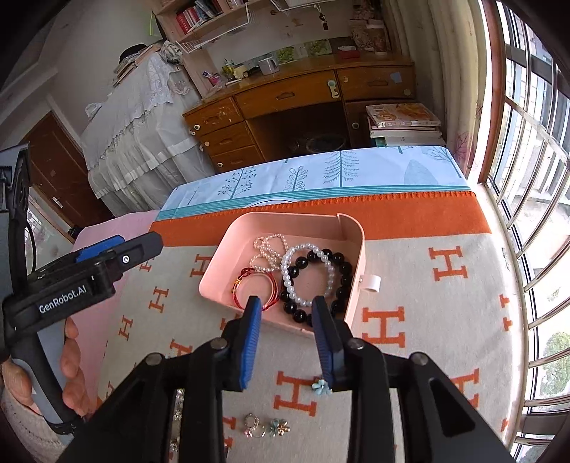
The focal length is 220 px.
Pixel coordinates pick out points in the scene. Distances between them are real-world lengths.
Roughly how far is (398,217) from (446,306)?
130mm

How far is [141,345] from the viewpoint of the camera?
0.279 m

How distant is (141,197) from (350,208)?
5.691ft

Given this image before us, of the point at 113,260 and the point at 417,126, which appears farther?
the point at 417,126

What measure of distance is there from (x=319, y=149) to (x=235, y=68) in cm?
79.4

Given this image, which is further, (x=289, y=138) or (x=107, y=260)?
(x=289, y=138)

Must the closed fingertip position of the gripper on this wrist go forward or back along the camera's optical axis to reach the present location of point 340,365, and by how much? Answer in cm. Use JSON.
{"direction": "back", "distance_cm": 6.0}

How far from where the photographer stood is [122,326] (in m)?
0.319

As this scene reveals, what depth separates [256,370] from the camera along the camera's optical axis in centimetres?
21.1

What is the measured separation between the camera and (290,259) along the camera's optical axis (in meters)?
0.275

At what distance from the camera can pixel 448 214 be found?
231mm

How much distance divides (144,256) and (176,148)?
1.253m

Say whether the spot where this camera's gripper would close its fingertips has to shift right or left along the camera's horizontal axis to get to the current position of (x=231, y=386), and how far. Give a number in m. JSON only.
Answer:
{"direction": "left", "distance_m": 0.021}

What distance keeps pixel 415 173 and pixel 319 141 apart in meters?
1.043

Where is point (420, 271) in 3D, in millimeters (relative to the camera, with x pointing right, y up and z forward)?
(152, -30, 210)

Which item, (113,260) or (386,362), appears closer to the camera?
(386,362)

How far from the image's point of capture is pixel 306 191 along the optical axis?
34.5 cm

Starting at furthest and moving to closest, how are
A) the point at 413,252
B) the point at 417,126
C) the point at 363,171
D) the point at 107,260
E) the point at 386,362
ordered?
1. the point at 417,126
2. the point at 363,171
3. the point at 413,252
4. the point at 107,260
5. the point at 386,362

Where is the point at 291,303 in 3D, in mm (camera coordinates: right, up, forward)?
(7, -63, 232)

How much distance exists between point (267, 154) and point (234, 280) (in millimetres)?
1067

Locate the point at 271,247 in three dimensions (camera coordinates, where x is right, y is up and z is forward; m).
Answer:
(-0.020, -0.003, 0.297)

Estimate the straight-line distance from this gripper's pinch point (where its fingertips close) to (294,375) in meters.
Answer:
0.120

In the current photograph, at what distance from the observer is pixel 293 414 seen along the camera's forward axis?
0.564ft

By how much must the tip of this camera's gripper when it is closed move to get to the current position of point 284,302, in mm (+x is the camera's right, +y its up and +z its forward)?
(-3, -30, 116)

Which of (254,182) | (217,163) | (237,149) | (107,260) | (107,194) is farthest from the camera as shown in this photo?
(107,194)

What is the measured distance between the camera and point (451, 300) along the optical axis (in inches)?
7.02

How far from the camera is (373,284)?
0.195 meters
